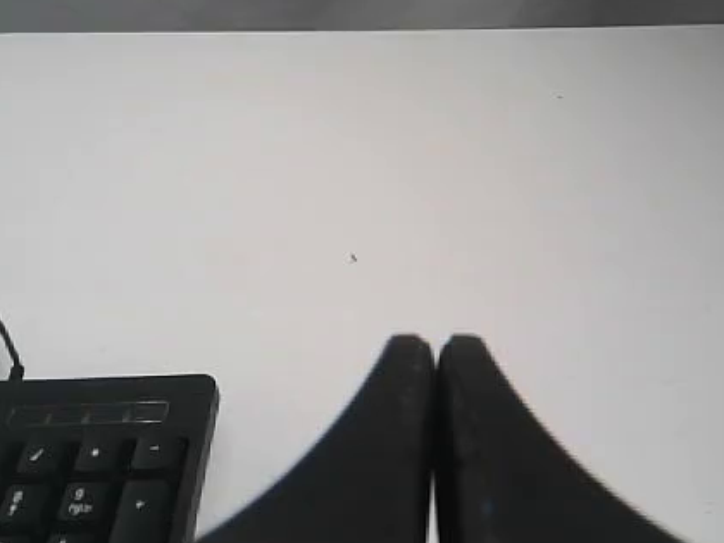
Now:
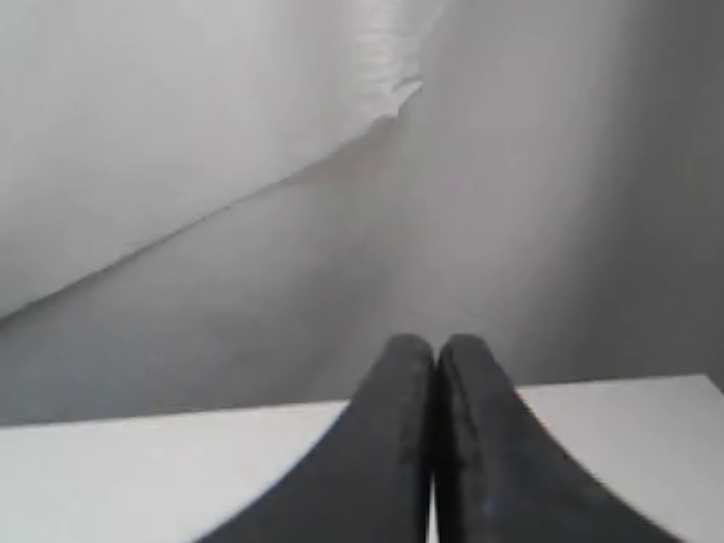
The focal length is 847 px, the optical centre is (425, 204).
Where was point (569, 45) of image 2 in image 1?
out of view
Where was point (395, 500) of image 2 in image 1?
on the gripper
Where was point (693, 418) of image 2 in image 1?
[714, 65]
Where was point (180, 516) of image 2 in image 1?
[183, 124]
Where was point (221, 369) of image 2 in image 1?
[220, 0]
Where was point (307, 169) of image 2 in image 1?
out of view
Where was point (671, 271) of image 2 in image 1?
out of view
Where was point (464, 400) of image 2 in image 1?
on the gripper
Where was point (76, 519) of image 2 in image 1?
[78, 121]
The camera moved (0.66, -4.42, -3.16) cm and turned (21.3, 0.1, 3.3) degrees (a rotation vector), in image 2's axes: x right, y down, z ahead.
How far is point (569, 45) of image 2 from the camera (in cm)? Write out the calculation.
Match in image 1: out of view, so can't triangulate
Depth by eye ~ 89.6 cm
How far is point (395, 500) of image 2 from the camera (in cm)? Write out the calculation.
Match in image 1: it moves with the camera, so can't triangulate
Depth by eye ~ 7.3 cm
